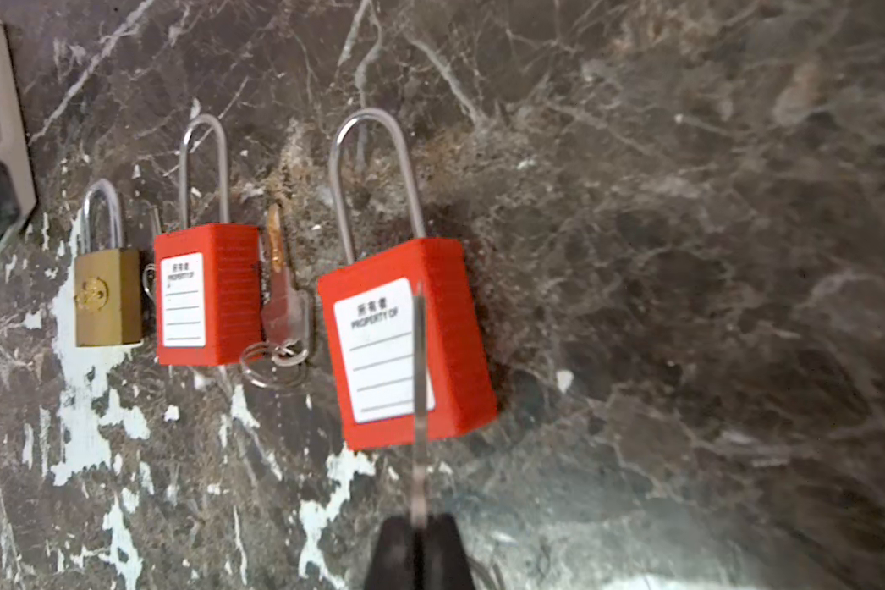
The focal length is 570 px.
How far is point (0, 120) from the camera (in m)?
0.345
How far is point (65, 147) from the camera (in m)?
0.315
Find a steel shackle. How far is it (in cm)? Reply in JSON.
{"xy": [381, 118], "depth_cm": 17.3}
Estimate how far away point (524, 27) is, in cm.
14.7
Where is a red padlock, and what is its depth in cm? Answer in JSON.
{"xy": [364, 294], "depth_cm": 15.0}
